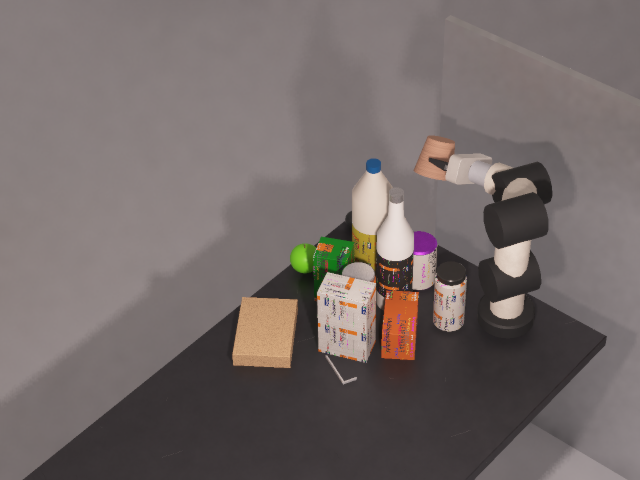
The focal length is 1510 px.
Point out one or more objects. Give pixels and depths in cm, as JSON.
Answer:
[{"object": "box", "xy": [265, 332], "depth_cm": 308.8}]

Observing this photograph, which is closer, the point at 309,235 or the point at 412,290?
the point at 412,290

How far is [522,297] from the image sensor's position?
3.079 metres

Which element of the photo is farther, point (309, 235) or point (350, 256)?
point (309, 235)

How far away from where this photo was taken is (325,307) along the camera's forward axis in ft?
9.833

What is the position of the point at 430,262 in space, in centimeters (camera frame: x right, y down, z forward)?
(23.1, 4.7, 316.7)

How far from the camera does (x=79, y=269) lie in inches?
173.63

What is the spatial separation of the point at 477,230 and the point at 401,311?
667mm

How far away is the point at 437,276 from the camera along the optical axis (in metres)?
3.045

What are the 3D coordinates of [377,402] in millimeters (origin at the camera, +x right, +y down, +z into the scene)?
(113, 321, 2988)

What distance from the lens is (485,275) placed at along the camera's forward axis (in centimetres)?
305.6

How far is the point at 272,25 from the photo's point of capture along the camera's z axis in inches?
208.99

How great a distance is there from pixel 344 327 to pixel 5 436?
4.325ft

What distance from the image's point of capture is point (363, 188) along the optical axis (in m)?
3.065

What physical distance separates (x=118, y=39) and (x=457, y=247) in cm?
195.9

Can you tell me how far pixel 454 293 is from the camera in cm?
304.6

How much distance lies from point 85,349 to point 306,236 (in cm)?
75.5
